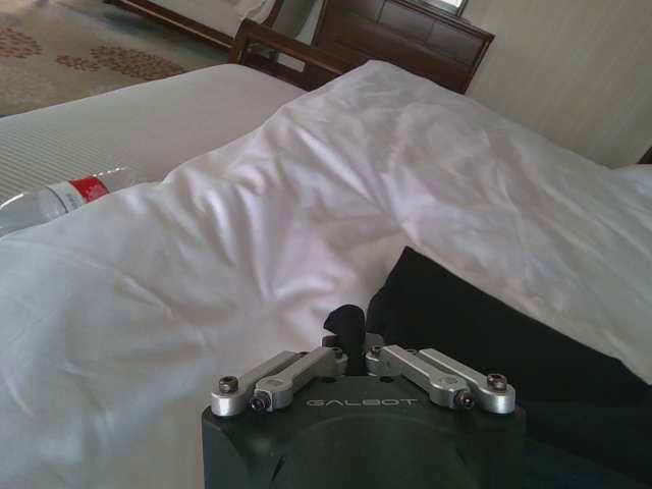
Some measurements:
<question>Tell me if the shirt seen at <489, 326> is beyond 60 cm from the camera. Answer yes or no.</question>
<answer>No</answer>
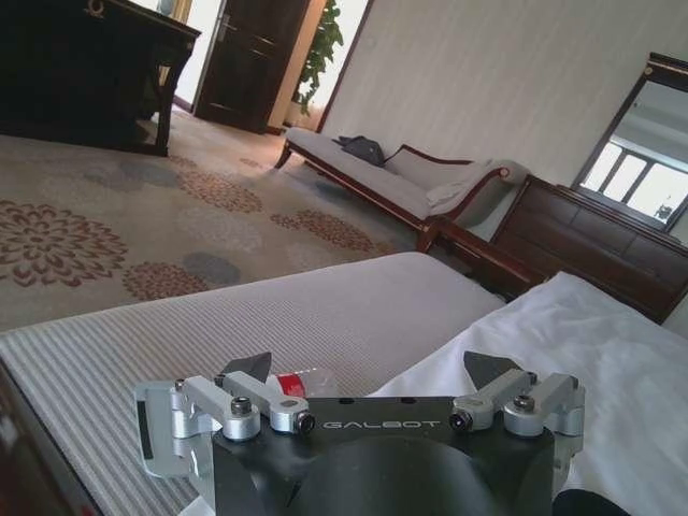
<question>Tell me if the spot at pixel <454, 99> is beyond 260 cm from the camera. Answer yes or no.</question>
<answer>Yes</answer>
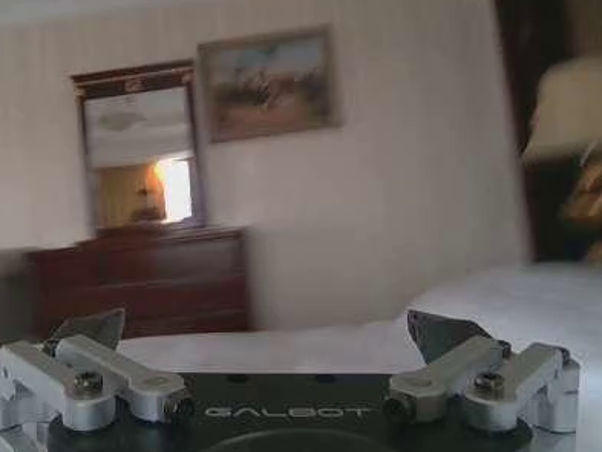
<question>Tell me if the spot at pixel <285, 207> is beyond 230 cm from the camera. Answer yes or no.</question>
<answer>Yes</answer>
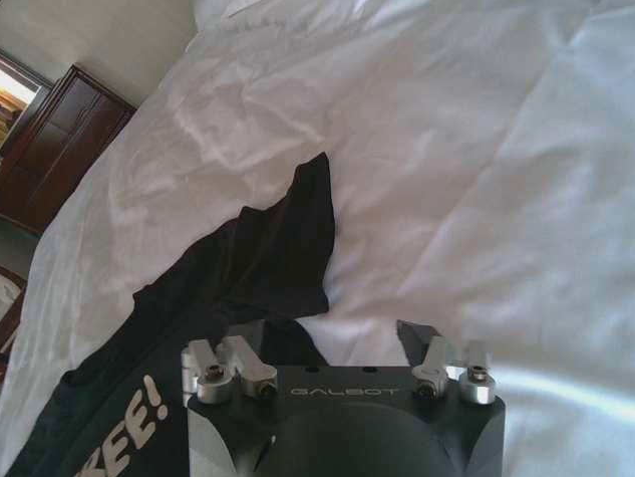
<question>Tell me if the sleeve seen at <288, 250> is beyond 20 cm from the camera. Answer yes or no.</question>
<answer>Yes</answer>
